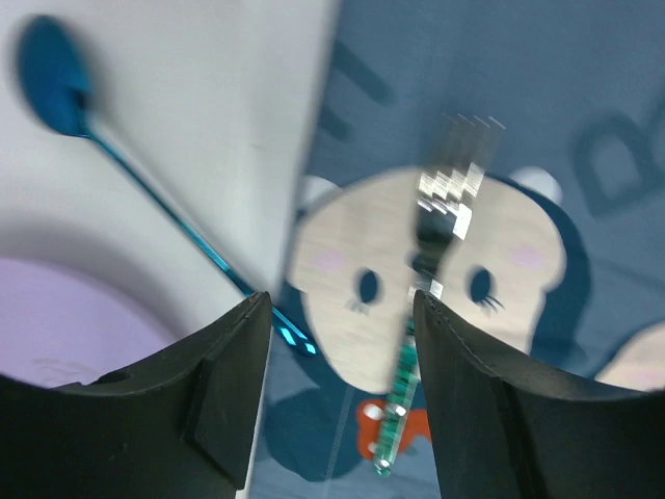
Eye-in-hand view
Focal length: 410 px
[INFO] the blue spoon depth from viewpoint (cm): 18.0
[INFO] sideways offset of the blue spoon from fingertips (cm; count right as positive): -12.9
